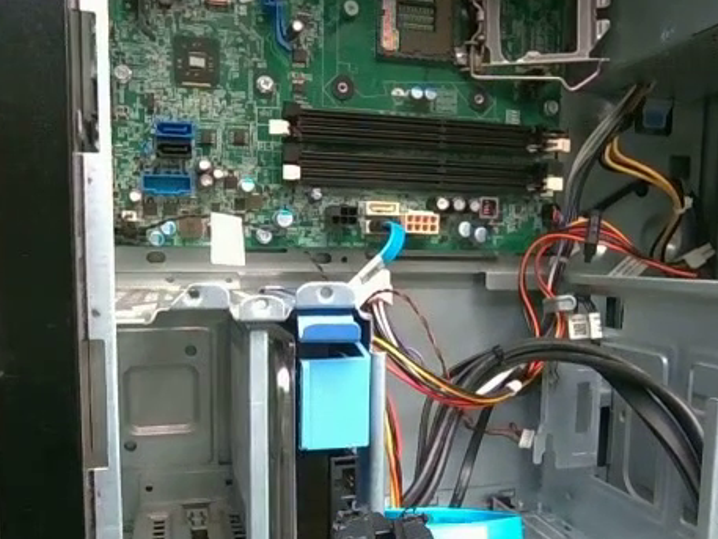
Query: closest to cam between the motherboard at (x=349, y=74) and the disk at (x=333, y=406)?
Result: the disk
Query: closest to cam between the spot at (x=417, y=423) and the spot at (x=95, y=409)?
Result: the spot at (x=95, y=409)
Query: closest to cam between the spot at (x=663, y=396) and the spot at (x=468, y=139)?
Result: the spot at (x=663, y=396)
Query: closest to cam between the spot at (x=145, y=348) and the spot at (x=657, y=203)?
Result: the spot at (x=145, y=348)
Query: How far back from the lens is the spot at (x=203, y=514)? [cm]
Result: It's 30.4 cm away.
Query: how far the disk at (x=333, y=406) from the motherboard at (x=349, y=74)
[cm]
Result: Around 20.1 cm.
Query: Kindly provide the distance between the spot at (x=95, y=409) and the spot at (x=468, y=139). [cm]
Result: Around 24.8 cm.
Query: How far apart are the spot at (x=663, y=396) and the spot at (x=657, y=203) in real space, point to point? [cm]
Result: I get 16.9 cm.
